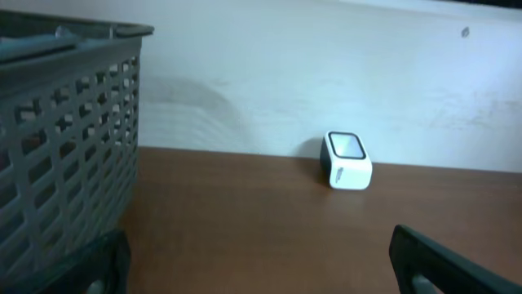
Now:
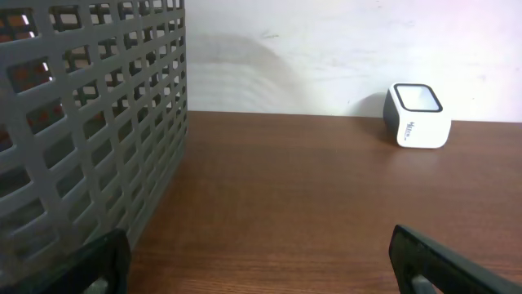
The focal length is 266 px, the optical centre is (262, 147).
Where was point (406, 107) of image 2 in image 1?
[337, 154]
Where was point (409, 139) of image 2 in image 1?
[339, 182]
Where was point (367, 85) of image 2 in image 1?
[306, 130]
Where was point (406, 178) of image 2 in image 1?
[334, 218]
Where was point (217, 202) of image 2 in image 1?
[163, 246]
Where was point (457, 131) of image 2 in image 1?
[378, 173]
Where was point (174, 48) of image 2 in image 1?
[127, 103]
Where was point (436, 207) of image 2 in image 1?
[356, 245]
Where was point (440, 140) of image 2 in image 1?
[364, 183]
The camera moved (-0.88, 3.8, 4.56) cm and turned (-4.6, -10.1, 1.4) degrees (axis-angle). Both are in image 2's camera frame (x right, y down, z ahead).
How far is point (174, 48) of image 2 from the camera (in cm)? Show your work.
Same point in image 1: (127, 103)
Lens distortion: small
With the camera's turn undone = (127, 103) rotated by (4.6, 10.1, -1.4) degrees = (179, 87)
Parallax in y = 87 - 48 = 39 px
Pixels from centre = 87 - 147 = -60 px
Depth = (focal length · move down - pixels from centre · move ahead) / parallax = (266 · 3.8 - (-60) · 4.56) / 39 = (1010.8 - (-273.6)) / 39 = 1284.4 / 39 = 32.9 cm
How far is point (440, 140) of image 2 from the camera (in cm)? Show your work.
Same point in image 1: (364, 183)
Lens distortion: small
With the camera's turn undone = (364, 183) rotated by (4.6, 10.1, -1.4) degrees = (422, 160)
Parallax in y = 160 - 140 = 20 px
Pixels from centre = 160 - 147 = 13 px
Depth = (focal length · move down - pixels from centre · move ahead) / parallax = (266 · 3.8 - 13 · 4.56) / 20 = (1010.8 - 59.28) / 20 = 951.52 / 20 = 47.6 cm
